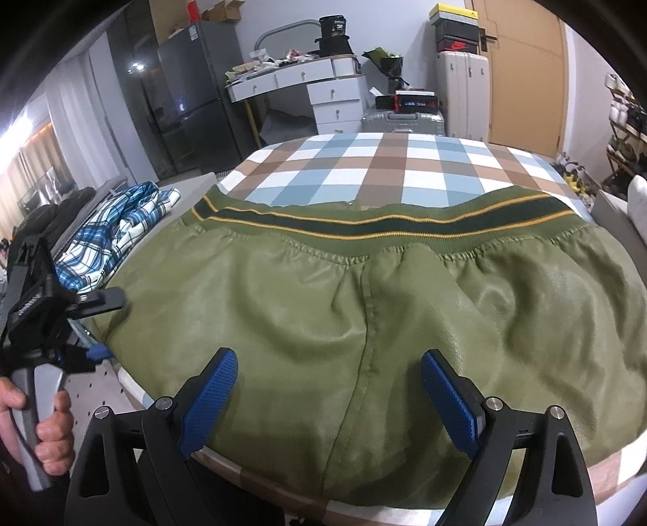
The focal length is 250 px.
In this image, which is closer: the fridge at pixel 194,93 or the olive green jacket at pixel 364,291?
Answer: The olive green jacket, it seems.
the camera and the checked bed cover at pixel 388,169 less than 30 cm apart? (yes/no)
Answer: no
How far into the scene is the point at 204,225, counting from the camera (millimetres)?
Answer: Maybe 237 mm.
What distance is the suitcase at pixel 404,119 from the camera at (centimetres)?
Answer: Maybe 106 cm.
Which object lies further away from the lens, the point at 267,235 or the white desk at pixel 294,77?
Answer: The white desk at pixel 294,77.
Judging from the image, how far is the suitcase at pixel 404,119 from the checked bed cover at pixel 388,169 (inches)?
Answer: approx 39 in
